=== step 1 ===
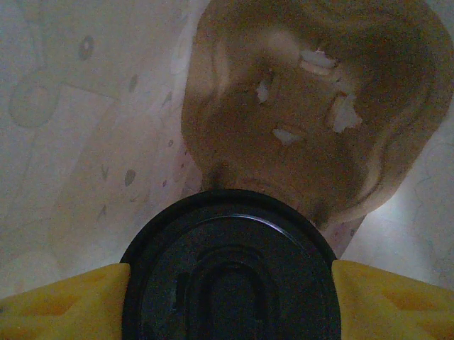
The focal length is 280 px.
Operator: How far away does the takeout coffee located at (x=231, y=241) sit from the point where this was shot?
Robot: Along the camera's viewing axis, the takeout coffee located at (x=231, y=241) is 92 millimeters out.
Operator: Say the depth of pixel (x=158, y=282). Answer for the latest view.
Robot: In camera coordinates, pixel (x=158, y=282) has a depth of 86 millimeters.
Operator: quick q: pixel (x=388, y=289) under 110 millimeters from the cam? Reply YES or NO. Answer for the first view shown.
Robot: YES
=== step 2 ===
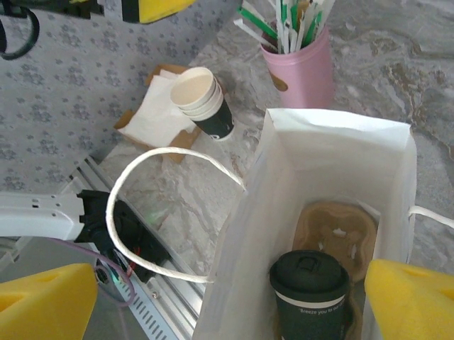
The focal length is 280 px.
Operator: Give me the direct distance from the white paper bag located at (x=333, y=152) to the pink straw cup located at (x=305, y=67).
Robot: The straight-line distance between the white paper bag located at (x=333, y=152) and the pink straw cup located at (x=305, y=67) is 228 millimeters.
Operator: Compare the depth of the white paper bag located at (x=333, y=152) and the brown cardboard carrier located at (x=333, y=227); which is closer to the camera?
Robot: Between the white paper bag located at (x=333, y=152) and the brown cardboard carrier located at (x=333, y=227), the one that comes first in depth is the white paper bag.
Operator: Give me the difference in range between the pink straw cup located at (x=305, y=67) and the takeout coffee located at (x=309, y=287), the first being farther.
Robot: Along the depth axis, the pink straw cup located at (x=305, y=67) lies beyond the takeout coffee located at (x=309, y=287) by 150 millimeters.
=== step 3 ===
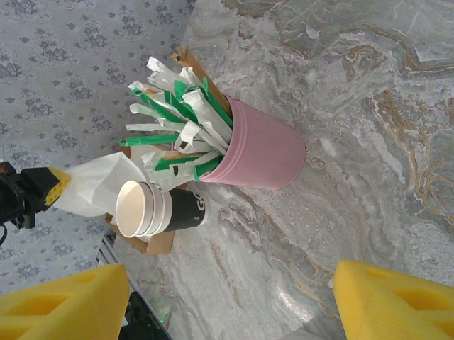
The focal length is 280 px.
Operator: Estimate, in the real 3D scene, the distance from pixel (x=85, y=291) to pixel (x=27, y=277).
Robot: As the crow flies, pixel (x=85, y=291) to pixel (x=27, y=277) is 803 millimeters.
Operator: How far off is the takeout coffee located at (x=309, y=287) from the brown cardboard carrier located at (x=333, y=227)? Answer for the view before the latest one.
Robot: The distance from the brown cardboard carrier located at (x=333, y=227) to the takeout coffee located at (x=309, y=287) is 151 millimeters.
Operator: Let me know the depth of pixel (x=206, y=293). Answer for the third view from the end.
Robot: Seen from the camera, pixel (x=206, y=293) lies at a depth of 85 millimeters.
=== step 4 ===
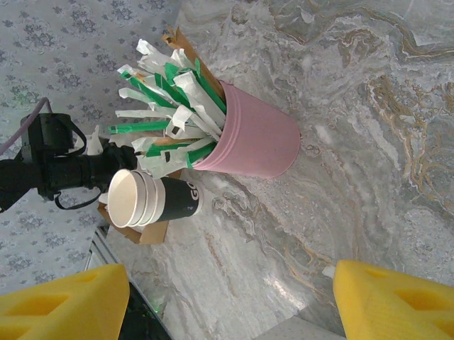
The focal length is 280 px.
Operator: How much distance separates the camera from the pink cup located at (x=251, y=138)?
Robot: The pink cup located at (x=251, y=138) is at a depth of 309 millimeters.
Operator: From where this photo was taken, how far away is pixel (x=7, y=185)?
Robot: In camera coordinates, pixel (x=7, y=185) has a depth of 380 millimeters.
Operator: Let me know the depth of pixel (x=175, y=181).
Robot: By my estimate, pixel (x=175, y=181) is 474 millimeters from the camera.
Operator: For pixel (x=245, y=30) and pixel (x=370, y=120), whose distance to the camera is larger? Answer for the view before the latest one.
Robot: Of pixel (x=245, y=30) and pixel (x=370, y=120), the one farther from the camera is pixel (x=245, y=30).
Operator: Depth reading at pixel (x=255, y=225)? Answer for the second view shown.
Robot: The camera is separated from pixel (x=255, y=225) by 265 millimeters.
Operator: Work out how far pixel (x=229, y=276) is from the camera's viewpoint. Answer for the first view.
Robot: By my estimate, pixel (x=229, y=276) is 88 millimeters from the camera.
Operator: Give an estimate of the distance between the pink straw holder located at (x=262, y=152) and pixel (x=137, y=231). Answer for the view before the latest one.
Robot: Pixel (x=137, y=231) lies at a distance from the pink straw holder located at (x=262, y=152) of about 221 millimeters.
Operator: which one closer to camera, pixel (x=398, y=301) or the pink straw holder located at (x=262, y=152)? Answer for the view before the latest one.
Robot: The nearer to the camera, of pixel (x=398, y=301) and the pink straw holder located at (x=262, y=152), is pixel (x=398, y=301).
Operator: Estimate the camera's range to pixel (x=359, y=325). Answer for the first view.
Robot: Pixel (x=359, y=325) is at a depth of 70 millimeters.
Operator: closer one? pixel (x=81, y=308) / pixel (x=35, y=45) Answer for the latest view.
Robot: Comparing pixel (x=81, y=308) and pixel (x=35, y=45), the smaller distance from the camera belongs to pixel (x=81, y=308).
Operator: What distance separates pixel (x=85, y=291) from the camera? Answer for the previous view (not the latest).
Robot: Relative to the camera, pixel (x=85, y=291) sits at a depth of 70 millimeters.
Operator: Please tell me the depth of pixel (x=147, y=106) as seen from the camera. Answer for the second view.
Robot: Pixel (x=147, y=106) lies at roughly 698 millimeters from the camera.
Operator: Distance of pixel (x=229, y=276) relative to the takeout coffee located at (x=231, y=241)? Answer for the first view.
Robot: Between the takeout coffee located at (x=231, y=241) and pixel (x=229, y=276), the distance is 11 millimeters.
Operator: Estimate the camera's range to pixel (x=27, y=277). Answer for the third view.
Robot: Relative to the camera, pixel (x=27, y=277) sits at a depth of 683 millimeters.
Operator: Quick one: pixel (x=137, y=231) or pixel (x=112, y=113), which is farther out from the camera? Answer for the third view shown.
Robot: Of pixel (x=112, y=113) and pixel (x=137, y=231), the one farther from the camera is pixel (x=112, y=113).
